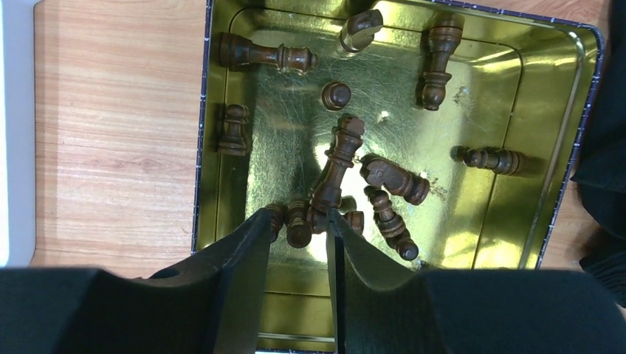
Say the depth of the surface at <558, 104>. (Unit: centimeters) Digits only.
15.5

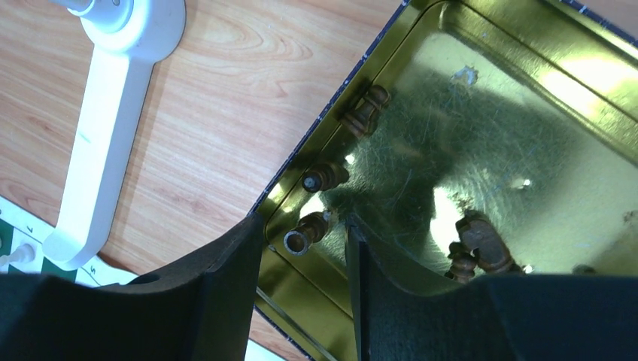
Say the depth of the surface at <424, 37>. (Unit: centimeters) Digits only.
16.1

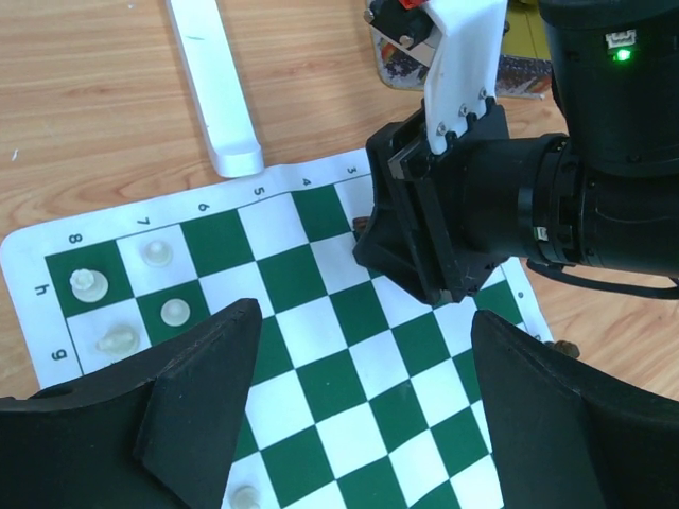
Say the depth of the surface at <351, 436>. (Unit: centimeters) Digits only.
29.6

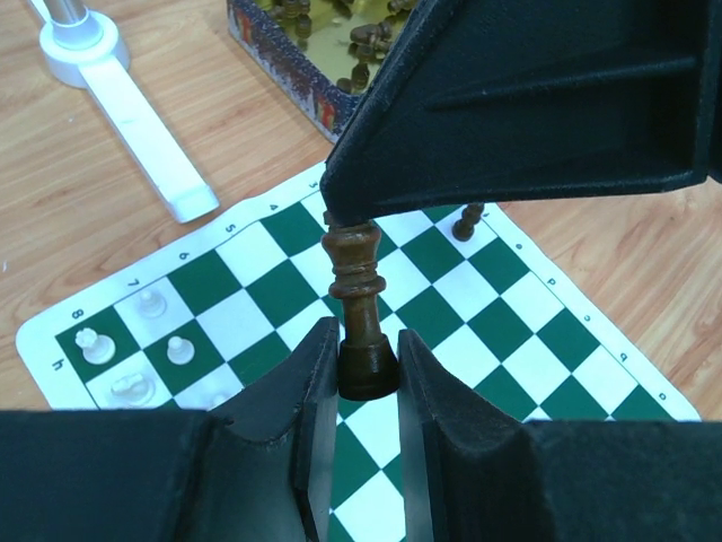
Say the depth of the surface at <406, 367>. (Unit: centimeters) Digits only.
11.0

